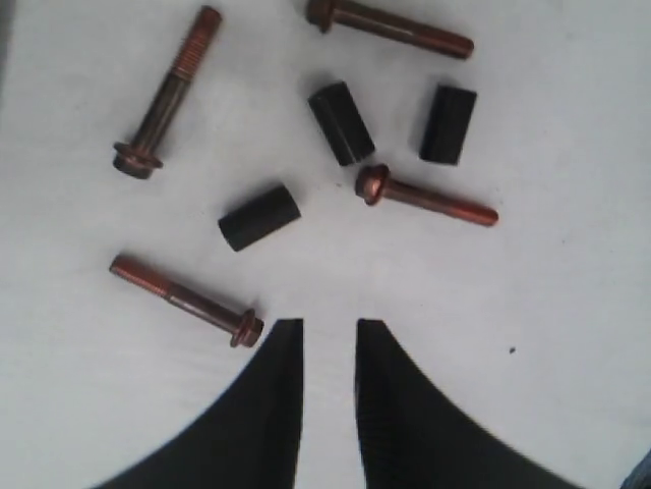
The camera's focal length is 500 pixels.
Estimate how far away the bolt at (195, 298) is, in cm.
23.8
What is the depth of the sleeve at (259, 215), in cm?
22.4
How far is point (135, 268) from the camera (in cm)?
23.9
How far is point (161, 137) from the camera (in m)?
0.219
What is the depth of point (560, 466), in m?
0.305
